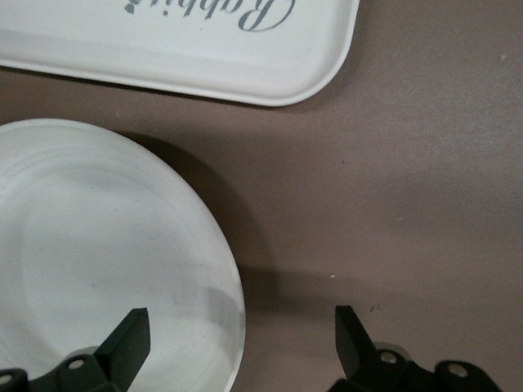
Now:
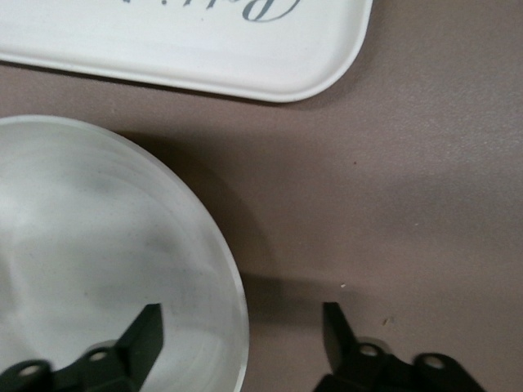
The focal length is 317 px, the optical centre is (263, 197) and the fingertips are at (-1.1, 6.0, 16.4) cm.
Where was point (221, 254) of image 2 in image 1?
[219, 247]
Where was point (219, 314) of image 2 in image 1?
[218, 303]
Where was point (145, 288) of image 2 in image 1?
[148, 279]
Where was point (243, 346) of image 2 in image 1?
[240, 334]
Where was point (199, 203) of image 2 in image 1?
[199, 200]
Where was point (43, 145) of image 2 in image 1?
[53, 147]
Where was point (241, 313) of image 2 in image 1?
[238, 303]
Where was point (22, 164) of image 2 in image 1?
[33, 164]
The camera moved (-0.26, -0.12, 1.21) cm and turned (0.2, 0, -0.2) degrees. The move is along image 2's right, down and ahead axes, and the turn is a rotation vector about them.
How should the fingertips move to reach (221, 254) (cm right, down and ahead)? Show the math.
In image 1: (219, 247)
Lens distortion: small
Without the rotation = (219, 247) rotated by (-0.2, 0, 0.2) degrees = (219, 248)
Disparity in y = 248 - 254 = -6 px, too small to triangulate
Depth by eye ~ 14.9 cm
Right of the camera = (x - centre x) * depth / focal length = (221 - 263) * 14.9 / 317 = -2.0 cm
Down from the camera = (y - centre y) * depth / focal length = (254 - 197) * 14.9 / 317 = 2.7 cm
From the fingertips = (right, down, depth) - fingertips = (-2.0, 2.7, 14.9) - (-1.1, 6.0, 16.4) = (-0.9, -3.3, -1.5) cm
Between the fingers? no
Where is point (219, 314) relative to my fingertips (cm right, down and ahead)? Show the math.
In image 1: (218, 303)
Lens distortion: small
Without the rotation = (218, 303) rotated by (-0.2, 0, 0.2) degrees = (218, 304)
Disparity in y = 304 - 314 = -10 px
Pixels from centre = 304 - 197 = 107 px
Depth = (focal length * move down - pixels from centre * move ahead) / disparity = (317 * (-0.12) - 107 * 1.21) / (-10) = (-38.04 - 129.47) / (-10) = -167.51 / (-10) = 16.8 cm
Right of the camera = (x - centre x) * depth / focal length = (219 - 263) * 16.8 / 317 = -2.3 cm
Down from the camera = (y - centre y) * depth / focal length = (314 - 197) * 16.8 / 317 = 6.2 cm
From the fingertips = (right, down, depth) - fingertips = (-2.3, 6.2, 16.8) - (-1.1, 6.0, 16.4) = (-1.2, 0.2, 0.4) cm
Between the fingers? yes
